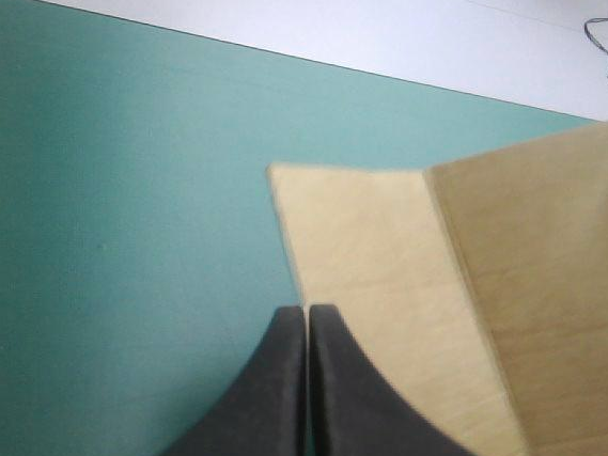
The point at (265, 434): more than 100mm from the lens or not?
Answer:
No
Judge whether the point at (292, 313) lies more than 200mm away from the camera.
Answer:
No
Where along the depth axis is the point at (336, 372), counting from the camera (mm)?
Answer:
88mm
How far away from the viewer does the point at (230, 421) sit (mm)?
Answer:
75mm
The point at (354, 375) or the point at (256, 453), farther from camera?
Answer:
The point at (354, 375)
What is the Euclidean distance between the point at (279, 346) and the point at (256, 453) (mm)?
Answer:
31mm
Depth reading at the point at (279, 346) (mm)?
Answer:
97mm
